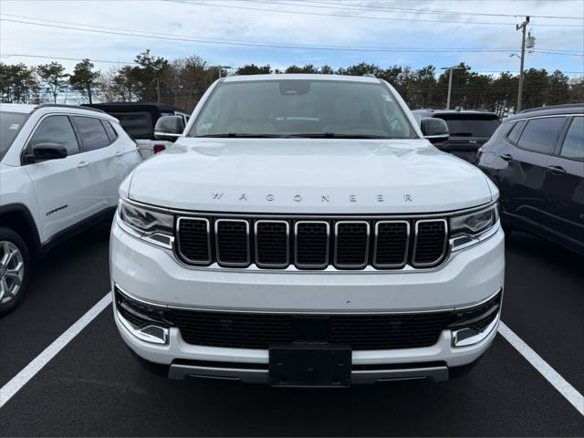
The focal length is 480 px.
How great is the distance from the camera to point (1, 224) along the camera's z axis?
13.4 ft

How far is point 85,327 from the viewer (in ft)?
12.6

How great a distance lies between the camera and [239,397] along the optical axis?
286cm

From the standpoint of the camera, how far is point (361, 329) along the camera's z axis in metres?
2.17

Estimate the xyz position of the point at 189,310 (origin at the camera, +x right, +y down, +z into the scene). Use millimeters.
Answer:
(-464, 415, 2150)

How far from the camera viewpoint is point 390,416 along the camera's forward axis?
8.83 feet

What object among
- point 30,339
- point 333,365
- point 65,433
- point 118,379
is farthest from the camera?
point 30,339

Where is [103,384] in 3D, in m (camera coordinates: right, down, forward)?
(-1.18, 1.04, 2.98)

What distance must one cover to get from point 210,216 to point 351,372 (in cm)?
95

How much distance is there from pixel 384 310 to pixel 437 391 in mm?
1160

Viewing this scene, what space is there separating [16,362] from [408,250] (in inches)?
110

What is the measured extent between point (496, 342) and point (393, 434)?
1.50 metres

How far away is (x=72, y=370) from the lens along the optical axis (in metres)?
3.15

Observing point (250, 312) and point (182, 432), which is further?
point (182, 432)

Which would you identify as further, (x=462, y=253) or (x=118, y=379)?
(x=118, y=379)

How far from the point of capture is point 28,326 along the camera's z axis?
12.6ft

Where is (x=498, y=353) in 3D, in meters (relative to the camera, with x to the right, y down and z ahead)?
(1.49, 0.97, 3.44)

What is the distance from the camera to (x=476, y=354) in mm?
2293

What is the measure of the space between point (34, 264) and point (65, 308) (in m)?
0.78

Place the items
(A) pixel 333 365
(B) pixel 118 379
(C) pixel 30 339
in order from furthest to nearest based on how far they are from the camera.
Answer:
1. (C) pixel 30 339
2. (B) pixel 118 379
3. (A) pixel 333 365

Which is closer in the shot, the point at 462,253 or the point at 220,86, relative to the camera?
the point at 462,253

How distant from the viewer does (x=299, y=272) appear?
213cm

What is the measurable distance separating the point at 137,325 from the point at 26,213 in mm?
2574
